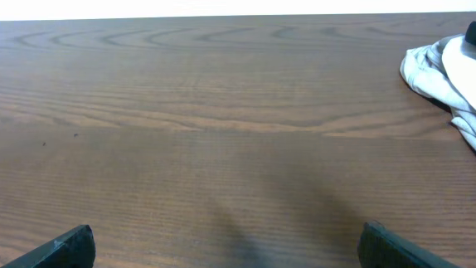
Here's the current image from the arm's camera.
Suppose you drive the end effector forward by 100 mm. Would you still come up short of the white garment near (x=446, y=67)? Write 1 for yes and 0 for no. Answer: 1
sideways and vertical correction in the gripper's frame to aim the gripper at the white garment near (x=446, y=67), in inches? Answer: Right by 10.5 in; up by 1.0 in
